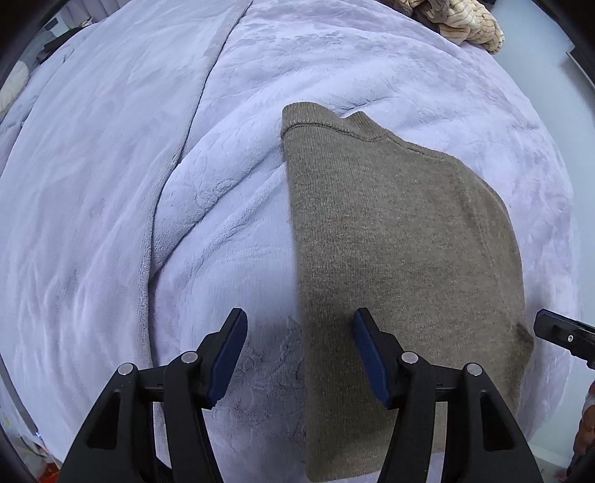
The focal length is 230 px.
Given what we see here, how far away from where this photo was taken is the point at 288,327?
0.163 metres

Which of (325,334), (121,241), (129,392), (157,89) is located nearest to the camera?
(129,392)

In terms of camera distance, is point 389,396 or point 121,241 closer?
point 389,396

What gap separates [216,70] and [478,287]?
1.170 feet

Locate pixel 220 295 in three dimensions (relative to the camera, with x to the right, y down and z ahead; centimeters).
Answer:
(-5.8, 3.2, 16.3)

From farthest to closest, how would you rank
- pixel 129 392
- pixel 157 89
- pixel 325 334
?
pixel 157 89
pixel 325 334
pixel 129 392

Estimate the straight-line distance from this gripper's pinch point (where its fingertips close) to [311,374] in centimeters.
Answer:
3.9

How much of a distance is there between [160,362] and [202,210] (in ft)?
0.437

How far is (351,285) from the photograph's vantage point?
0.140 m

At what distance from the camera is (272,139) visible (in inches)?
7.27

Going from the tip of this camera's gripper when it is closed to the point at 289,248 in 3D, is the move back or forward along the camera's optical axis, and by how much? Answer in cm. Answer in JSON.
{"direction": "forward", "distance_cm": 4.3}

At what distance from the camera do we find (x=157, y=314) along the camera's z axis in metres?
0.156

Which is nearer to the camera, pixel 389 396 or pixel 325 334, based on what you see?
pixel 389 396

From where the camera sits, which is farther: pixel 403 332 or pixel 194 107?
pixel 194 107

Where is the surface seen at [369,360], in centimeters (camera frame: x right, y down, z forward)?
(3.1, 4.7, 8.9)

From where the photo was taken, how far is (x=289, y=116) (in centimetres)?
17.5

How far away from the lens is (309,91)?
0.193 meters

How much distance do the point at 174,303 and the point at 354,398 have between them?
14.5cm

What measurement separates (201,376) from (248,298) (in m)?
0.097

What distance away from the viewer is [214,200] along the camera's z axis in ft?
0.571

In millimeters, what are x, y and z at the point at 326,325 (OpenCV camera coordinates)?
(16, 43, 129)

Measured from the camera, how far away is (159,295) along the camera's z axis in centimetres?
15.8

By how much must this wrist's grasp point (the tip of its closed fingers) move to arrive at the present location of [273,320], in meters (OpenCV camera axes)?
(-0.019, 0.015, 0.033)

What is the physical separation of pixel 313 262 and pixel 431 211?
0.113m

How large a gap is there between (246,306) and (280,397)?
0.078 metres

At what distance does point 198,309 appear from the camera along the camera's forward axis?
0.159 m

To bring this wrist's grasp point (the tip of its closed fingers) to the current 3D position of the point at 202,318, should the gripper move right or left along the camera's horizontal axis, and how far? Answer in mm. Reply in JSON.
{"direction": "left", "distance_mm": 73}
